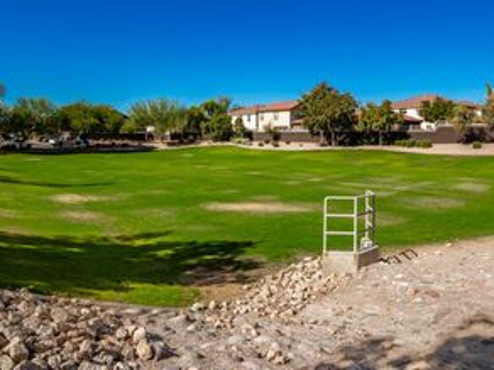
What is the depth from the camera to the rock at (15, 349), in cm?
562.1
